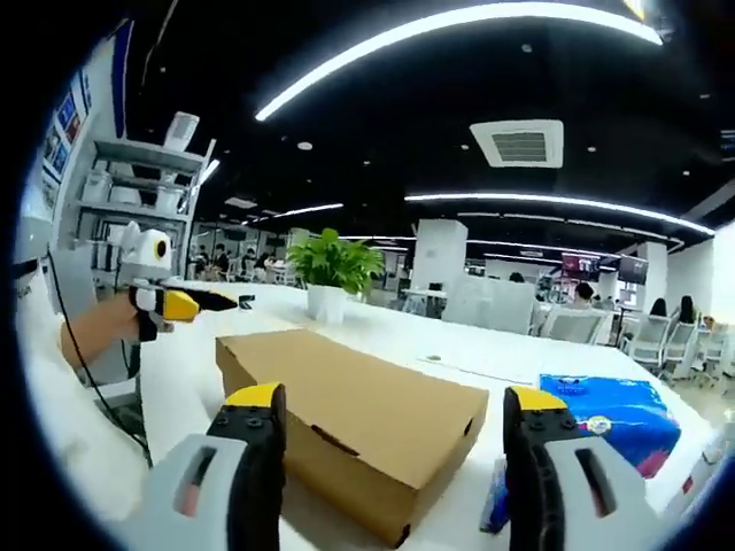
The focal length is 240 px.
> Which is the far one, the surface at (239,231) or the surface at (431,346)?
The surface at (239,231)
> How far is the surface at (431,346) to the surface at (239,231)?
19.2 ft
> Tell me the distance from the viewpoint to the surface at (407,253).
17.4 ft
